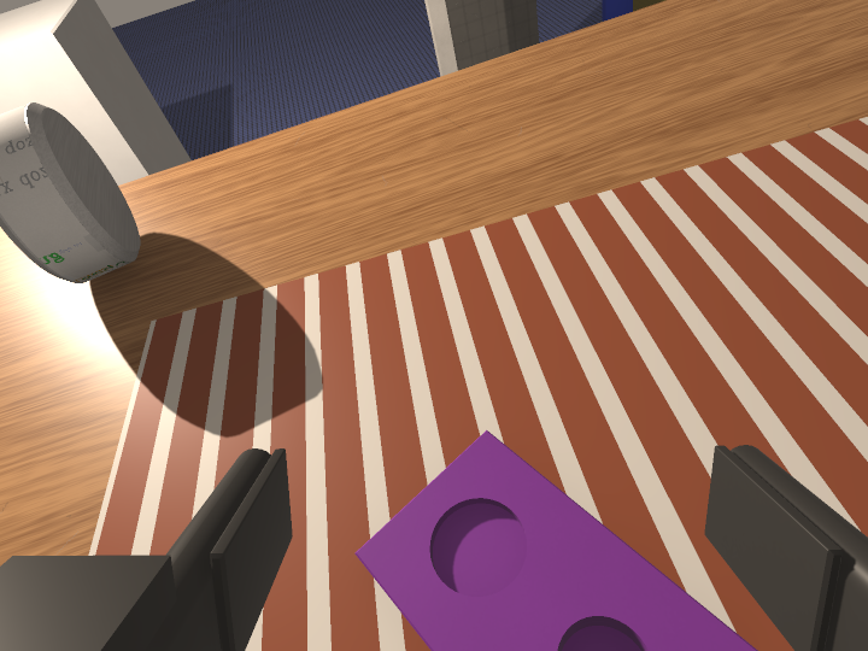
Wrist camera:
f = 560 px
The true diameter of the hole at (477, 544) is 3 cm.
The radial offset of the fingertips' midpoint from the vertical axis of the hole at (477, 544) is 2 cm.
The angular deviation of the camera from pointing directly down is 44 deg.
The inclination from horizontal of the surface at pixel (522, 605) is 0 deg.
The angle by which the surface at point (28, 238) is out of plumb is 7 deg.
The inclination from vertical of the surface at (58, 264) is 17 deg.
